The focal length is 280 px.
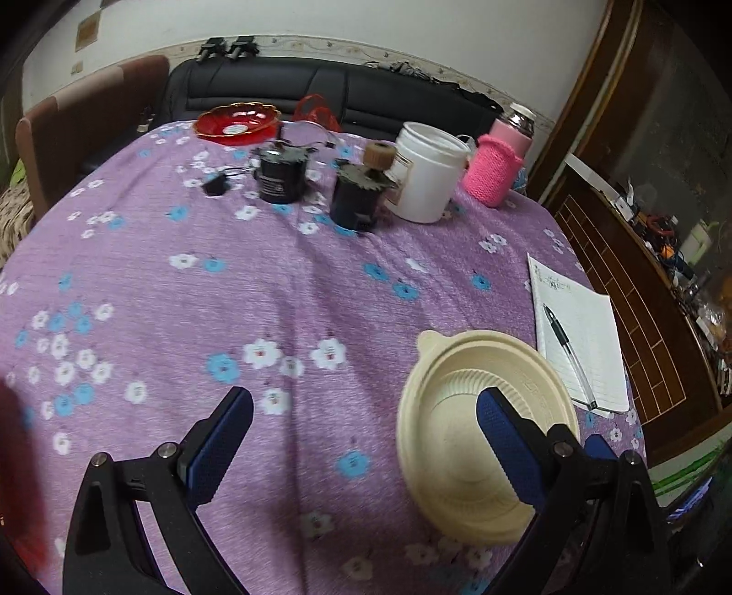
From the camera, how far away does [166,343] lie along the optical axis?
0.169 meters

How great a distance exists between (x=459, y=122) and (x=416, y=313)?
1.311 meters

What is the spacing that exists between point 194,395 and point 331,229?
0.204 meters

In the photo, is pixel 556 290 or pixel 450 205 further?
pixel 450 205

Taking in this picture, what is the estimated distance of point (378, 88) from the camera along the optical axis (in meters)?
0.996

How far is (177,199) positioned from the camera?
263mm

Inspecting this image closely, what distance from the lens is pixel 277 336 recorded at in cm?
19.6

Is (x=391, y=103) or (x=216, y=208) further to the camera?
(x=391, y=103)

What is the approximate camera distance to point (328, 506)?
0.447 ft

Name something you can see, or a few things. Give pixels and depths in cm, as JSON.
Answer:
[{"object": "pink-sleeved bottle", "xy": [496, 169], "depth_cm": 37.0}, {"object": "cream plastic bowl", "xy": [462, 412], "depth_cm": 19.5}, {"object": "white tub", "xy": [430, 174], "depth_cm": 27.8}, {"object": "purple flowered tablecloth", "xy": [274, 284], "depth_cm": 22.3}, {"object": "red plate", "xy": [235, 123], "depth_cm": 41.9}]

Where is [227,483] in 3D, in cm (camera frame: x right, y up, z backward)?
(-8.2, -10.4, -12.8)

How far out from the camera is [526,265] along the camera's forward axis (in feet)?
1.121

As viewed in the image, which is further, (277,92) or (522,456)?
(277,92)

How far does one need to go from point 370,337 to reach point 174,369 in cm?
14.8

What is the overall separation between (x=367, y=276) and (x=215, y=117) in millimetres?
475

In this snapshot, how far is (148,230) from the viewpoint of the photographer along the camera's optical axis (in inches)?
8.83

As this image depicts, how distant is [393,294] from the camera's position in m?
0.246

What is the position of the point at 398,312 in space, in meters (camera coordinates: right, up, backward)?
(0.028, -0.003, -0.235)
